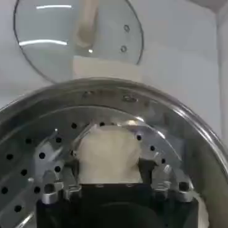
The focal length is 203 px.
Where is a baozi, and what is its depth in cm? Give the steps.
Pixel: (107, 155)
Edges: (76, 154), (140, 154)
Size in the image = 140 - 76 = 64 px
Real size ≈ 6.4 cm
Depth = focal length · real size / size in the image = 203 · 6.4 / 64 = 20.3 cm
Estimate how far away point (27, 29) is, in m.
0.415
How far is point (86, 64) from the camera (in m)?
0.204
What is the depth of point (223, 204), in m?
0.219
